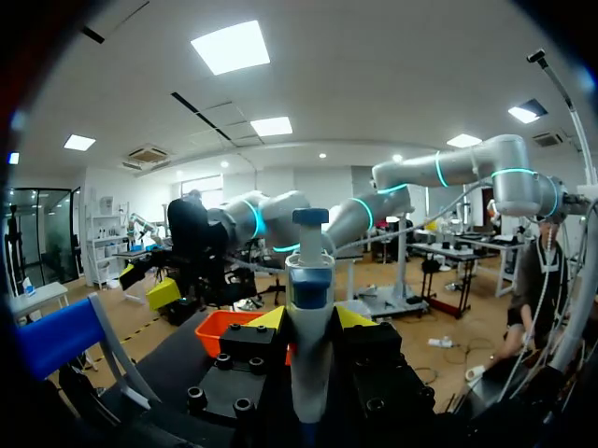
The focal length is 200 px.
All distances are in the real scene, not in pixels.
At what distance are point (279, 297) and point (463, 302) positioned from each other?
2.548 m

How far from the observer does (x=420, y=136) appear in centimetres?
310.7

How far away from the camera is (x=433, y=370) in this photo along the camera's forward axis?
40.05 inches

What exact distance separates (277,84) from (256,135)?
1.539 m

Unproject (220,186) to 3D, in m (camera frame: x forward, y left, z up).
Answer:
(5.267, 2.580, 1.389)

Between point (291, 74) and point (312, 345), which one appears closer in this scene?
point (312, 345)

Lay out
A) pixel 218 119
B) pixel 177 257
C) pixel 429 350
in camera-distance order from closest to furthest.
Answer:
pixel 177 257
pixel 429 350
pixel 218 119

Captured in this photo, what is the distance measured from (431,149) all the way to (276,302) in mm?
4324

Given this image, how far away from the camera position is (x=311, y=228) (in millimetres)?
112

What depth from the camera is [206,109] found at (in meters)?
1.989

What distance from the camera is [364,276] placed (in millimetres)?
3552

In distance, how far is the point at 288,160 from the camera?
14.992ft

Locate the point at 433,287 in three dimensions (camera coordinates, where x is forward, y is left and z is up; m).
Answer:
(2.644, -1.987, -0.867)

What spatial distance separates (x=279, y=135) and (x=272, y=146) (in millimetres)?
314

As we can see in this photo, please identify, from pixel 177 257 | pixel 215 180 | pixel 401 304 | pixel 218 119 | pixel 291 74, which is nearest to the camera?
pixel 177 257

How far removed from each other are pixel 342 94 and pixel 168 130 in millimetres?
2591

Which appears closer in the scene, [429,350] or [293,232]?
[293,232]

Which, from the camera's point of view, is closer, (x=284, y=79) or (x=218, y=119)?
(x=284, y=79)

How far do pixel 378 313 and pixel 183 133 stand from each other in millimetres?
3760

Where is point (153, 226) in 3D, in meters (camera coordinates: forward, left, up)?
(2.120, 2.128, 0.103)

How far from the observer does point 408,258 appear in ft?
15.371

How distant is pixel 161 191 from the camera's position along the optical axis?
4.548 meters

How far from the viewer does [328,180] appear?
5.214 meters
